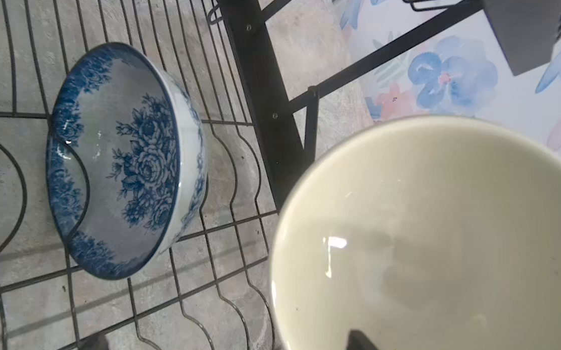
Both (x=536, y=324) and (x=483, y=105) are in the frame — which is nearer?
(x=536, y=324)

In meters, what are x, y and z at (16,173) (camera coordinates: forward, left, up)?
(0.188, 0.164, 0.000)

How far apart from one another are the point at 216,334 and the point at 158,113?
17.6cm

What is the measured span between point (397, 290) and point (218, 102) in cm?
25.3

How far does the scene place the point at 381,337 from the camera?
161 millimetres

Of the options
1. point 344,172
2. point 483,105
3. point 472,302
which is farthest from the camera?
point 483,105

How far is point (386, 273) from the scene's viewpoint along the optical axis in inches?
6.48

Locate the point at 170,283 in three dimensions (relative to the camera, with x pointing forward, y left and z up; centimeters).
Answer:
(25.6, 8.7, -7.9)

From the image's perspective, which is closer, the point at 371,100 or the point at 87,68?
the point at 87,68

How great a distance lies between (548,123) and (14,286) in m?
0.749

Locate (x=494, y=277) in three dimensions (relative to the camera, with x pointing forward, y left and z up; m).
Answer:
(0.154, -0.084, -0.038)

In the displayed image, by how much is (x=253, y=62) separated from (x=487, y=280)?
28.0cm

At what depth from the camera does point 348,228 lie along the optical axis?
15.5 centimetres

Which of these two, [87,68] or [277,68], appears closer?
[87,68]

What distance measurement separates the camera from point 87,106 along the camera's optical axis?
0.194m

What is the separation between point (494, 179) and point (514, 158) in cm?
1.2

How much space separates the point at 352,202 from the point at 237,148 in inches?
9.12

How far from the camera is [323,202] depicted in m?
0.140

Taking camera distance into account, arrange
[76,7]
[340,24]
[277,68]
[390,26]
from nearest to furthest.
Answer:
[76,7] < [277,68] < [390,26] < [340,24]

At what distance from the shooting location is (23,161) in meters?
0.192

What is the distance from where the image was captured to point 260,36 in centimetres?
35.1

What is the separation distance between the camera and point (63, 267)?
0.197m

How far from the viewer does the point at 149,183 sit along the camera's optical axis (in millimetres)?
214
